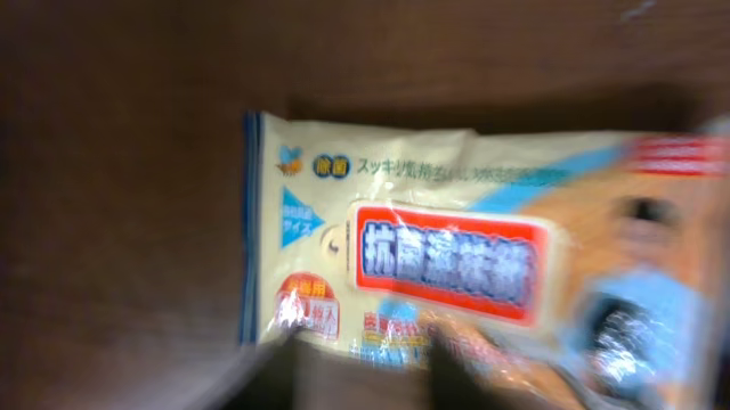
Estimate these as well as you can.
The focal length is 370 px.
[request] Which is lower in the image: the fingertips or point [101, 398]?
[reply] point [101, 398]
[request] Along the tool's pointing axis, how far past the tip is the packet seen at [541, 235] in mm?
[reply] about 60 millimetres
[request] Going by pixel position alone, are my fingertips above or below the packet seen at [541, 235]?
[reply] below
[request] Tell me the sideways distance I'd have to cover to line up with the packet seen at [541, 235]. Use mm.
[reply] right 73 millimetres
